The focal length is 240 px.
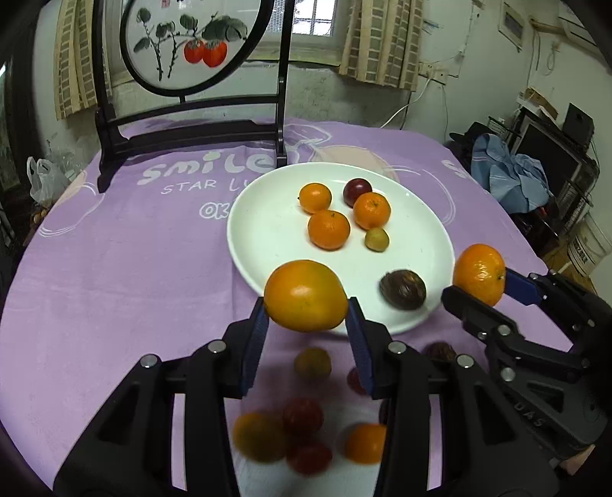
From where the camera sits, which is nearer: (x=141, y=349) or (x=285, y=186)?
(x=141, y=349)

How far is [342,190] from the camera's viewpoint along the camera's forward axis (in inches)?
12.71

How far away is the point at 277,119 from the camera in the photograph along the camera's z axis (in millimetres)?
350

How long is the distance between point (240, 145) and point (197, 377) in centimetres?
41.2

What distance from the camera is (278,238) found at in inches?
10.16

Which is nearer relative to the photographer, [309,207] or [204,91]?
[309,207]

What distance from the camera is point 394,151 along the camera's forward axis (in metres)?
0.435

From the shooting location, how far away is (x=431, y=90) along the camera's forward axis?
0.869 metres

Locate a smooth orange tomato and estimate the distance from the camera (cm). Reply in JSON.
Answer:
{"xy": [306, 295], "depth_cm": 10.0}

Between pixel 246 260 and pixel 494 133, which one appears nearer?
pixel 246 260

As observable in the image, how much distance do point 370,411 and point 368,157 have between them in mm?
383

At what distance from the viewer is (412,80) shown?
71.0 cm

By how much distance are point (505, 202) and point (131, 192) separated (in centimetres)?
118.7

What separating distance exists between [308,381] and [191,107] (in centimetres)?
41.7

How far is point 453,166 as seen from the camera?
0.431 metres

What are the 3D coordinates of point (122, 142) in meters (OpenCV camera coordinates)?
(-0.360, -0.197, 0.325)

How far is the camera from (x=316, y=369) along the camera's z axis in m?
0.154

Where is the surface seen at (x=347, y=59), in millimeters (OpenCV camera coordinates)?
(157, -687, 677)
